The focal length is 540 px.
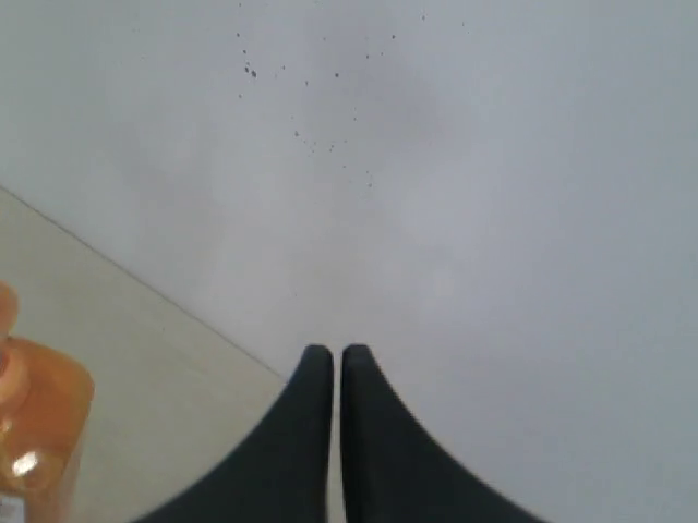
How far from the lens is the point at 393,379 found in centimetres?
52.5

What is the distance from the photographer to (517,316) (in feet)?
1.424

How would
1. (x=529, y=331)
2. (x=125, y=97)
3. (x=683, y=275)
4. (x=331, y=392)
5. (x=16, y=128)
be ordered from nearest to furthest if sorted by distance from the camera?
(x=331, y=392)
(x=683, y=275)
(x=529, y=331)
(x=125, y=97)
(x=16, y=128)

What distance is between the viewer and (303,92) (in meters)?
0.469

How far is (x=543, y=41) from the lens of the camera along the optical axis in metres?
0.356

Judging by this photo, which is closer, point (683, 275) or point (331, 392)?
point (331, 392)

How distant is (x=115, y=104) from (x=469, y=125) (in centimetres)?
40.5

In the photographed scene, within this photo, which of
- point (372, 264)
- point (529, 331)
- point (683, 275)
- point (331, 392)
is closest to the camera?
point (331, 392)

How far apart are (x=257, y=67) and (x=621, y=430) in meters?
0.428

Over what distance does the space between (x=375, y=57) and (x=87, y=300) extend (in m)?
0.477

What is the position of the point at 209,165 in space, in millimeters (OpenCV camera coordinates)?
(-141, -76, 553)

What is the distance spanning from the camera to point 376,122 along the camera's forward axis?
441 mm

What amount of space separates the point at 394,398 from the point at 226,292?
0.536m

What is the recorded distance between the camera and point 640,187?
1.168ft

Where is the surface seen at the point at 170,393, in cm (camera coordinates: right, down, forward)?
(-18.8, 16.5, 57.5)

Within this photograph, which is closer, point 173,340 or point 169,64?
point 169,64

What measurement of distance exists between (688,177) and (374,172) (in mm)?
225

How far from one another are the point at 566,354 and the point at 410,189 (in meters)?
0.179

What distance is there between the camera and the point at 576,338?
415 mm

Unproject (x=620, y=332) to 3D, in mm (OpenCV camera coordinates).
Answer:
(199, 69, 396)

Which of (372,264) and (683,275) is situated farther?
(372,264)

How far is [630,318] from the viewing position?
0.389 meters

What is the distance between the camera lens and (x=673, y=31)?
0.315 meters
